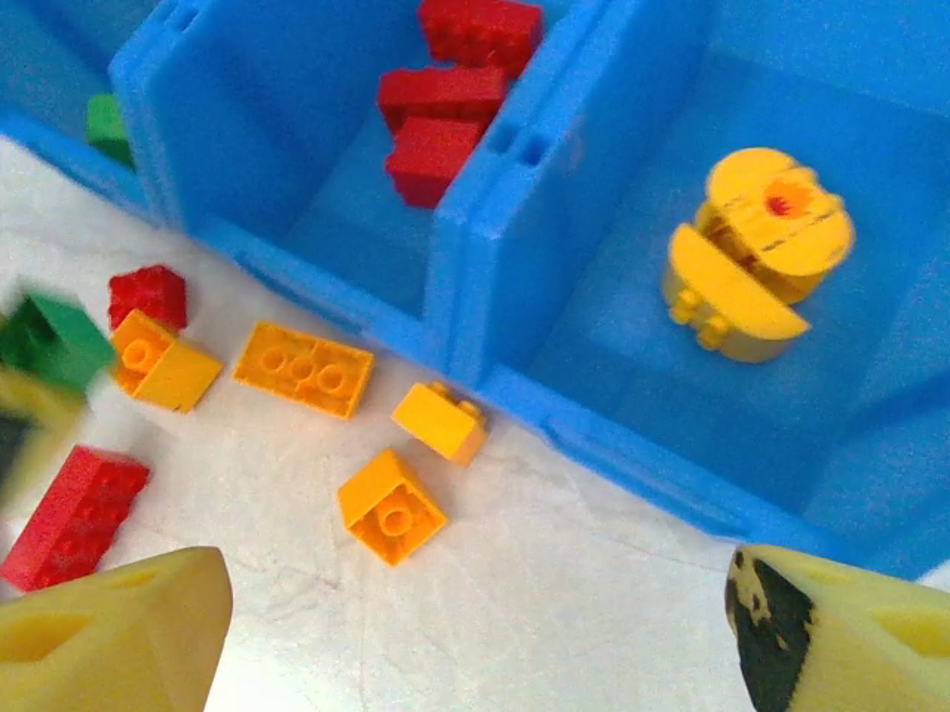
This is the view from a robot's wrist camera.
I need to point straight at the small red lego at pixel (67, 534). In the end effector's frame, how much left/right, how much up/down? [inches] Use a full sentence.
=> To line the gripper up with the small red lego at pixel (67, 534) in its own frame, it should move 7.2 in to the left and 4.5 in down.
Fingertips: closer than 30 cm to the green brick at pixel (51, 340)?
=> yes
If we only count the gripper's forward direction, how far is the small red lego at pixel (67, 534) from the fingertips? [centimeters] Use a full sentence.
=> Measured along the approach axis, the fingertips are short of the small red lego at pixel (67, 534) by 12.9 cm.
